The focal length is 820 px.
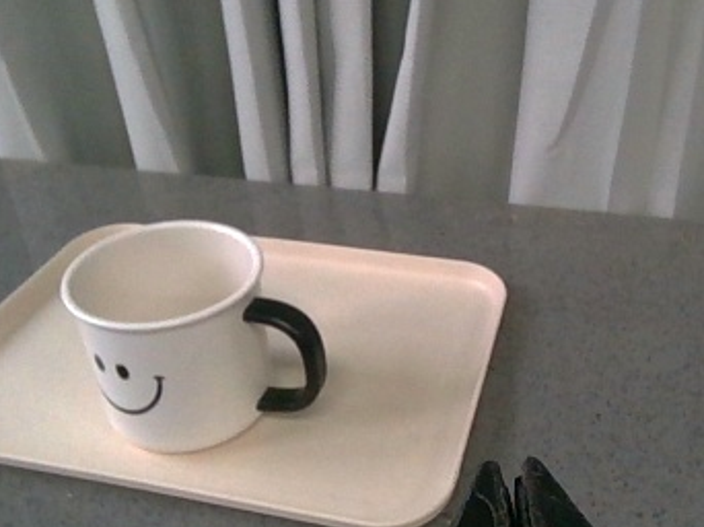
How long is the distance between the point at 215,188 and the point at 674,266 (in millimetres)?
366

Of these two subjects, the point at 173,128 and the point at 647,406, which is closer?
the point at 647,406

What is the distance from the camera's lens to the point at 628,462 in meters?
0.391

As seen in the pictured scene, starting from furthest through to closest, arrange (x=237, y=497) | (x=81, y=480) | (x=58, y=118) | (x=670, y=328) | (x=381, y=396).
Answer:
(x=58, y=118) → (x=670, y=328) → (x=381, y=396) → (x=81, y=480) → (x=237, y=497)

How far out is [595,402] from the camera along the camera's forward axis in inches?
16.97

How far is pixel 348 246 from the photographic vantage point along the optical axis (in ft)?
1.942

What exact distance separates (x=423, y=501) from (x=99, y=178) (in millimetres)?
450

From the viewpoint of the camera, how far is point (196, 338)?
374 millimetres

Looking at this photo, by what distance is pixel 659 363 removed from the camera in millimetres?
454

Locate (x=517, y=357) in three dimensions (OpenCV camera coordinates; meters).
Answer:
(0.097, 0.055, 0.470)

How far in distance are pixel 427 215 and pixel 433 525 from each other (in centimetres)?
29.9

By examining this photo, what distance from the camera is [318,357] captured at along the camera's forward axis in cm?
39.4

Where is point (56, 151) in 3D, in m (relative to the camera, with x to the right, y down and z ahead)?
(-0.255, -0.097, 0.751)

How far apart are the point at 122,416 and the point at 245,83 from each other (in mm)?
316

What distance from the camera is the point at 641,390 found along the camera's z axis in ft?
1.432

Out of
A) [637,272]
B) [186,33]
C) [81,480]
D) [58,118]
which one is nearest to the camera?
[81,480]

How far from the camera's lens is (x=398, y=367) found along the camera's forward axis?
0.468m

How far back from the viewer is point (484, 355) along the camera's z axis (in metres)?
0.464

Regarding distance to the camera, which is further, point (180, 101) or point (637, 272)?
point (180, 101)

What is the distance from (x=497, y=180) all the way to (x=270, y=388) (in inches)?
11.36

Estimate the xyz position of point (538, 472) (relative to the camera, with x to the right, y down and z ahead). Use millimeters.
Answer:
(22, 24, 93)

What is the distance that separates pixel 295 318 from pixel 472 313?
15.9cm

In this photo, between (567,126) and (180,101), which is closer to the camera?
(567,126)
